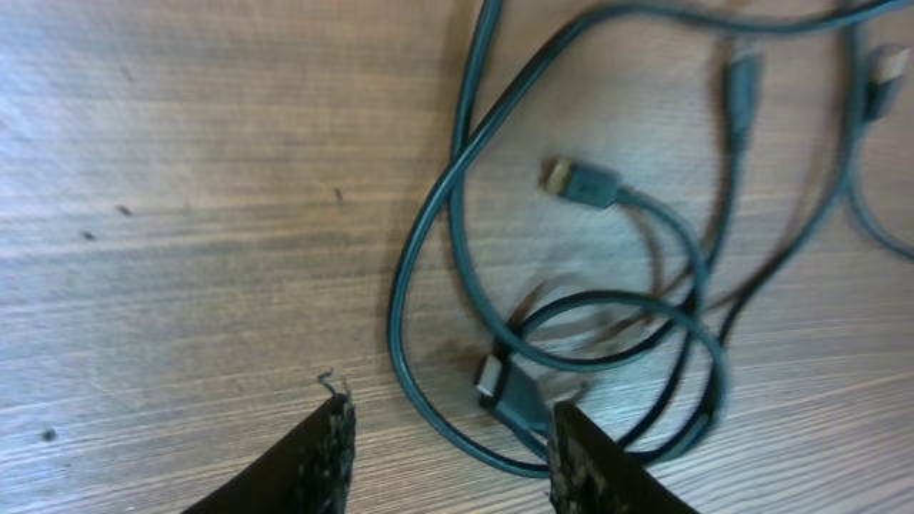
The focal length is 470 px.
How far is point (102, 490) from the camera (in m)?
0.148
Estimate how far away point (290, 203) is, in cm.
14.5
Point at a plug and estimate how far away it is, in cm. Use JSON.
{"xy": [580, 180], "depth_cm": 17.4}
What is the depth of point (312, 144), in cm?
14.3
